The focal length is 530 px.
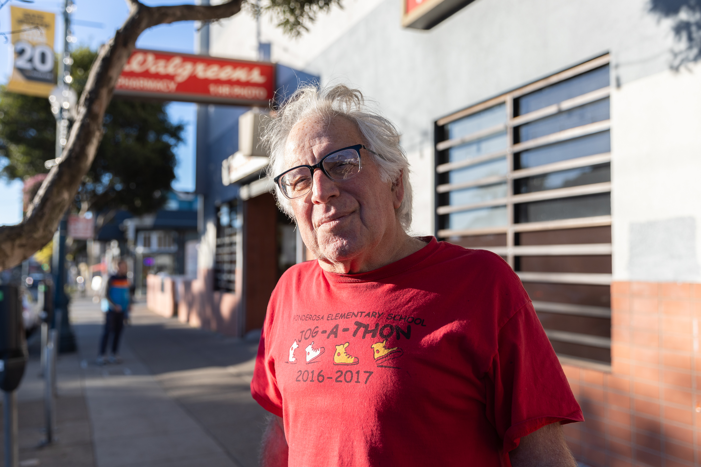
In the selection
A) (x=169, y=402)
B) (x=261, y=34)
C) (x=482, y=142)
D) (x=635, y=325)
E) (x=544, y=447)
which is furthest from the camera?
(x=261, y=34)

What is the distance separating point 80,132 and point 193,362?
7214 mm

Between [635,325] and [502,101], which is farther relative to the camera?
[502,101]

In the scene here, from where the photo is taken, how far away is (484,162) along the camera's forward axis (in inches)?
199

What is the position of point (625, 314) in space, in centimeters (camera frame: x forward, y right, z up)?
(360, 185, -54)

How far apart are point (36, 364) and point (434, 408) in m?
10.2

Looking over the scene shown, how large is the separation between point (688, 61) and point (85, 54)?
17.4 meters

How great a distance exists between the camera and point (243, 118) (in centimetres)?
828

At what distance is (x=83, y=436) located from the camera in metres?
5.42

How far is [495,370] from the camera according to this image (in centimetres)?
142

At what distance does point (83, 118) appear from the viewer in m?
2.79

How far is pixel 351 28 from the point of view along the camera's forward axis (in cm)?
718

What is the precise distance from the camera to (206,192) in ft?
47.0

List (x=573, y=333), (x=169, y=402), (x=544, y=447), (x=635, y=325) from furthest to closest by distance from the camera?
(x=169, y=402) > (x=573, y=333) > (x=635, y=325) > (x=544, y=447)

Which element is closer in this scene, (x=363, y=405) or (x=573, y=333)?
(x=363, y=405)

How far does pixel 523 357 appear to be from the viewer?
141 cm

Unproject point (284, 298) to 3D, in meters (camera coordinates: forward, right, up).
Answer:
(2.01, -0.25, -0.25)

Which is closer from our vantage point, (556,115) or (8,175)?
(556,115)

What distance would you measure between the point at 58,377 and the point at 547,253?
7.54m

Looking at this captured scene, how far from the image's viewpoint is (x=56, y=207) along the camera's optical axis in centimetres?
263

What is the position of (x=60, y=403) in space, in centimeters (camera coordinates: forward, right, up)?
(669, -362, -213)

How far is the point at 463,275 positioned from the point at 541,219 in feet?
10.5

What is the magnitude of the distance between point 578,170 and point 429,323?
3159 mm
